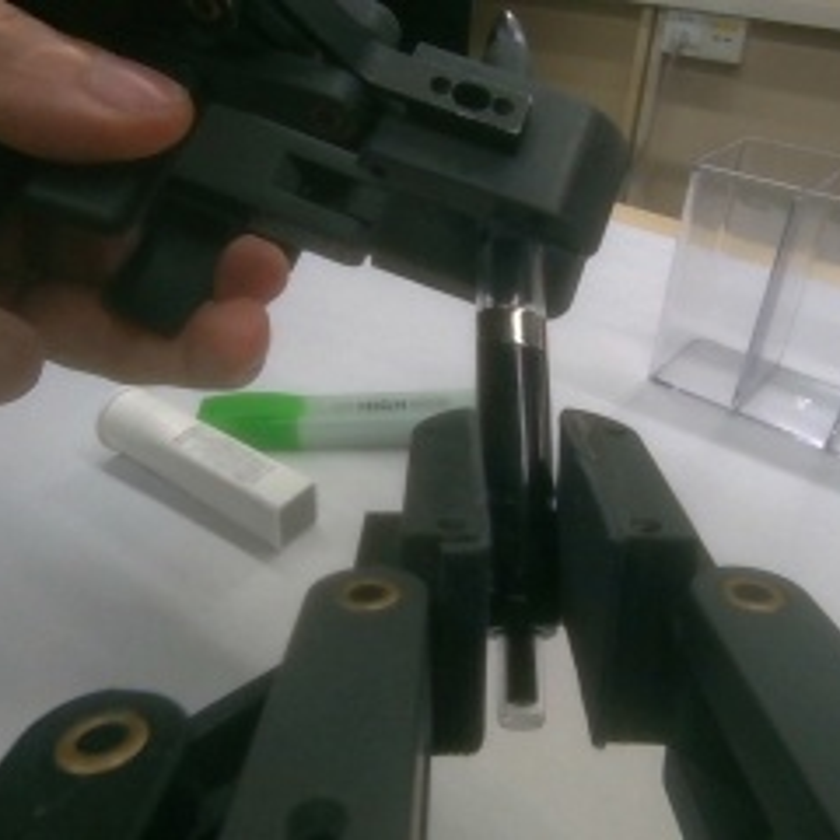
(1) Hey, how wide's the white eraser located at 246,488?
[A] 2.4 centimeters
[B] 4.9 centimeters
Solution: A
(2) Who's closer to the camera, the white eraser located at 246,488 or the pen located at 278,421?
[A] the white eraser
[B] the pen
Solution: A
